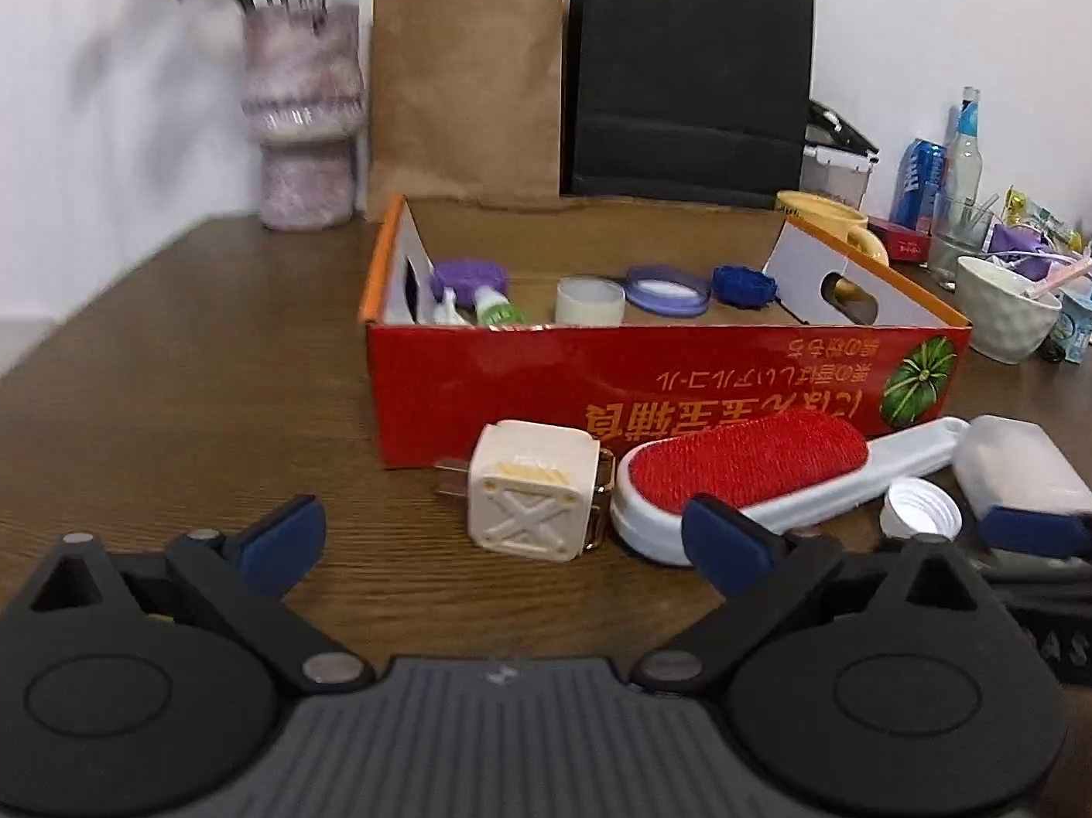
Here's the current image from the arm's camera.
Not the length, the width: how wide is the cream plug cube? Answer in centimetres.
4.2 cm
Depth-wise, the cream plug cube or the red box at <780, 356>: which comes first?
the cream plug cube
